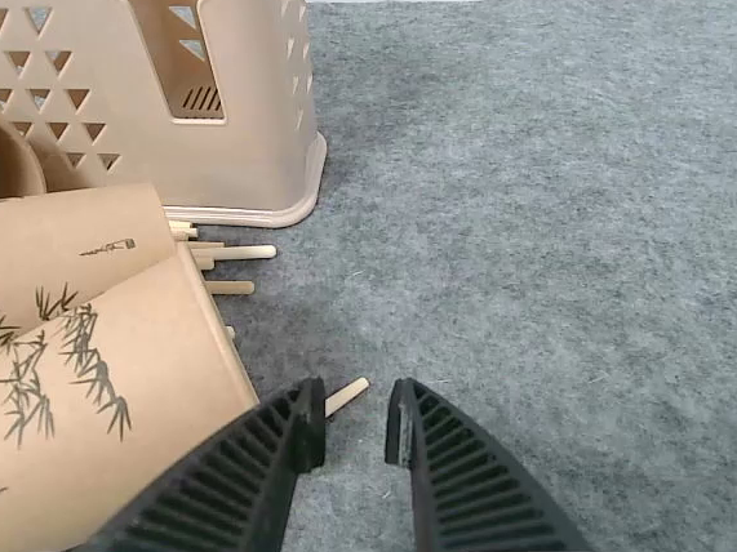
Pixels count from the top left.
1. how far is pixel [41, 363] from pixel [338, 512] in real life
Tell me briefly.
distance from pixel [338, 512] to pixel [41, 363] is roughly 10.1 centimeters
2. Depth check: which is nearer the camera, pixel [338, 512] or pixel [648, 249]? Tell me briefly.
Of pixel [338, 512] and pixel [648, 249], the lower depth value goes to pixel [338, 512].
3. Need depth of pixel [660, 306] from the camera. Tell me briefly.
Pixel [660, 306] is at a depth of 23.6 centimeters.
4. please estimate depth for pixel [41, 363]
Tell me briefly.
From where the picture was taken, pixel [41, 363] is about 14.5 centimeters away.
